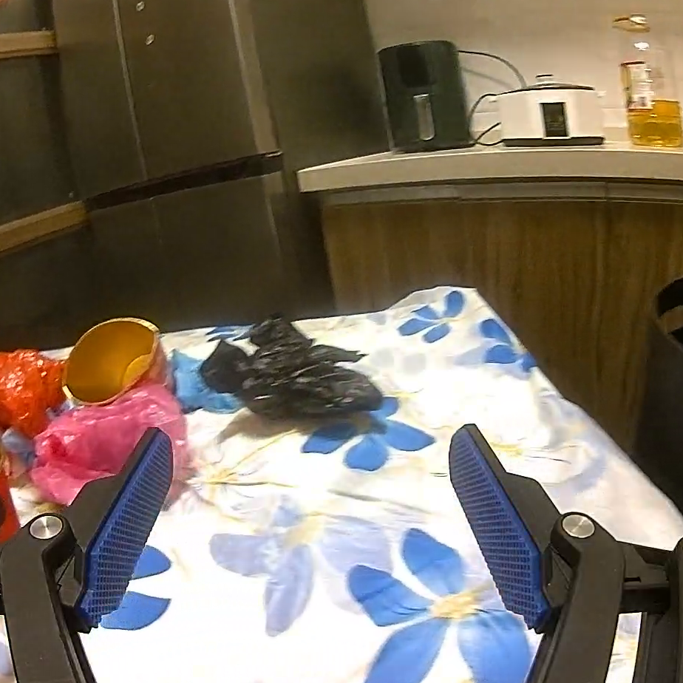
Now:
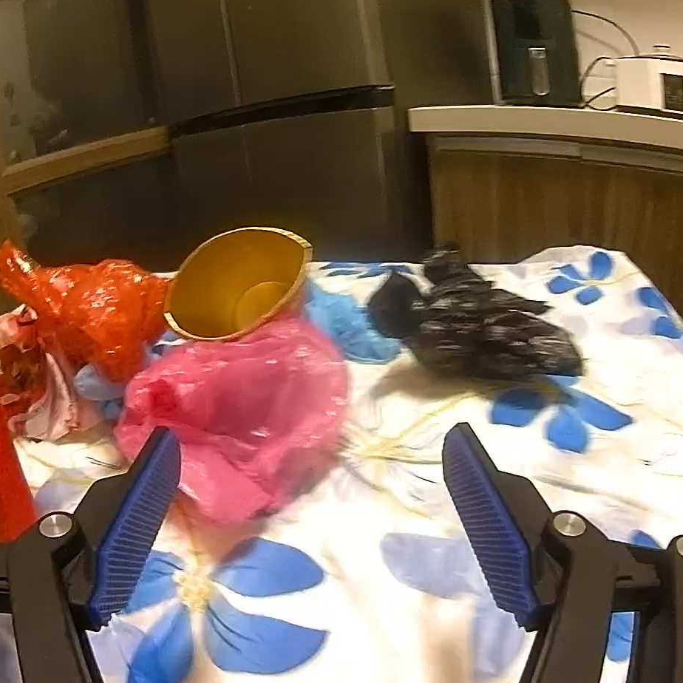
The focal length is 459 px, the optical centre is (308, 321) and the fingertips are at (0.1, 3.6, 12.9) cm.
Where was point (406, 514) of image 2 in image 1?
[228, 521]
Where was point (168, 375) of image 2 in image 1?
[56, 431]
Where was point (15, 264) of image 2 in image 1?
out of view
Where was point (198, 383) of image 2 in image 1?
[76, 435]
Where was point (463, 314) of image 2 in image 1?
[276, 371]
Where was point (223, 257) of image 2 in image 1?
[102, 342]
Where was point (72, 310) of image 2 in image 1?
out of view
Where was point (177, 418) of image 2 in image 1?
[69, 460]
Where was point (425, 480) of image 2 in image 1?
[245, 496]
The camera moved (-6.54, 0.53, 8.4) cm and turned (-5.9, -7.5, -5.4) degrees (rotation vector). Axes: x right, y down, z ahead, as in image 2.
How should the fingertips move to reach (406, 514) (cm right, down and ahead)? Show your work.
Same point in image 1: (228, 521)
Lens distortion: too large to triangulate
Depth by eye: about 18.2 cm
Right of the camera: about 4.2 cm
Down from the camera: about 8.3 cm
From the fingertips = (right, down, depth) - fingertips = (4.2, 8.3, 18.2) - (0.1, 3.6, 12.9) = (4.1, 4.7, 5.3) cm
Would closing now pinch that exact spot? no
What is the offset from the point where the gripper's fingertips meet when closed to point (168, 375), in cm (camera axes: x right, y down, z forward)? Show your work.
Same point in image 1: (56, 431)
Lens distortion: too large to triangulate
Depth by eye: about 18.0 cm
Right of the camera: about -5.7 cm
Down from the camera: about 2.2 cm
From the fingertips = (right, down, depth) - fingertips = (-5.7, 2.2, 18.0) - (0.1, 3.6, 12.9) = (-5.8, -1.4, 5.1) cm
Would closing now pinch that exact spot? no
